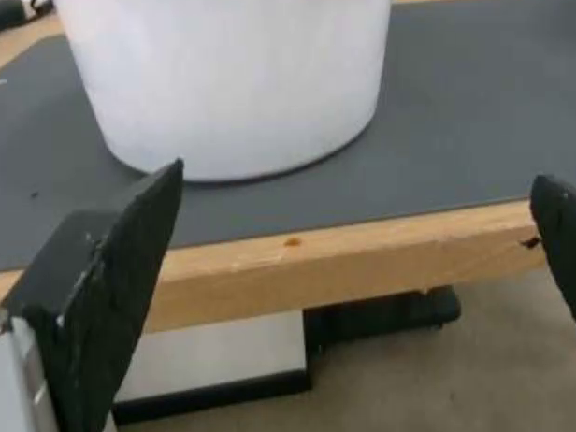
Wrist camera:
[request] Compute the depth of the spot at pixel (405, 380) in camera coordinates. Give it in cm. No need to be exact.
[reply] That's 116 cm.
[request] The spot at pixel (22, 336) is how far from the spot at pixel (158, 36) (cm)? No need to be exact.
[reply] Close to 17 cm.
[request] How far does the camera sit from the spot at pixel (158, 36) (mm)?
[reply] Looks like 225 mm.
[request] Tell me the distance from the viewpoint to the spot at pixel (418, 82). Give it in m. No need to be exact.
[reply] 0.36 m.
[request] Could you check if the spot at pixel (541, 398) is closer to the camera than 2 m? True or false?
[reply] True
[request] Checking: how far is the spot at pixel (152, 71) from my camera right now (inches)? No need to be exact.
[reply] Around 9 in.
